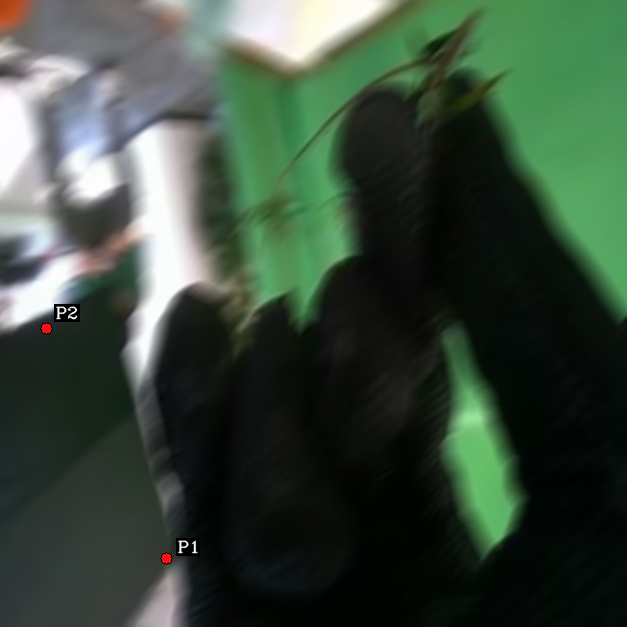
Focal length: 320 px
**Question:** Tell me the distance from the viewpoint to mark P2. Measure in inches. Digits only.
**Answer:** 19.4

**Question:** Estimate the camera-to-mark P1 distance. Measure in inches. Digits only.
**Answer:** 24.1

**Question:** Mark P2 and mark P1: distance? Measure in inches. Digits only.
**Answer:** 12.3

